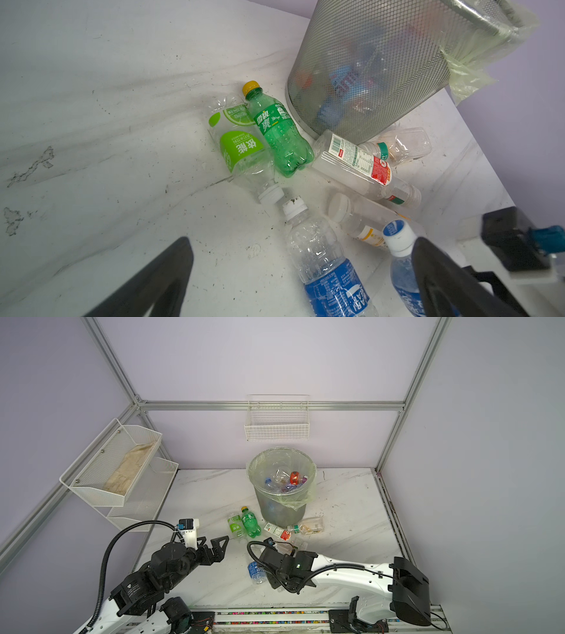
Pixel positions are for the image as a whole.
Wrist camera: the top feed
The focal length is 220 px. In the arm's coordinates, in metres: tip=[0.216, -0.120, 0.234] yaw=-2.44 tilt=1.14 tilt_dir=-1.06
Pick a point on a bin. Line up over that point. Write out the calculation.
Bin: pixel (369, 53)
Spot straight below the gripper: (229, 282)
Offset right in the image ≈ 0.101 m
Offset up in the image ≈ 0.214 m
Image right, in the arm's axes = (cos(yaw), sin(yaw)) = (cos(-2.44), sin(-2.44)) = (-0.764, -0.645)
Image up, in the arm's axes = (-sin(yaw), cos(yaw)) = (0.645, -0.764)
Move = offset right × image right + offset up × image up = 0.101 × (-0.764, -0.645) + 0.214 × (0.645, -0.764) = (0.061, -0.229) m
New position = tip + move = (0.216, -0.120) + (0.061, -0.229) = (0.277, -0.349) m
Length of the move = √(0.061² + (-0.229)²) = 0.237 m
Lined up already (within 0.02 m)? 0.237 ≥ 0.02, so no
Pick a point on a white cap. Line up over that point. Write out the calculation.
White cap: pixel (399, 239)
Spot straight below the gripper: (229, 282)
Offset right in the image ≈ 0.158 m
Offset up in the image ≈ 0.033 m
Image right, in the arm's axes = (cos(yaw), sin(yaw)) = (cos(-2.44), sin(-2.44)) = (-0.764, -0.645)
Image up, in the arm's axes = (-sin(yaw), cos(yaw)) = (0.645, -0.764)
Move = offset right × image right + offset up × image up = 0.158 × (-0.764, -0.645) + 0.033 × (0.645, -0.764) = (-0.099, -0.127) m
New position = tip + move = (0.216, -0.120) + (-0.099, -0.127) = (0.117, -0.247) m
Length of the move = √((-0.099)² + (-0.127)²) = 0.161 m
Lined up already (within 0.02 m)? 0.161 ≥ 0.02, so no
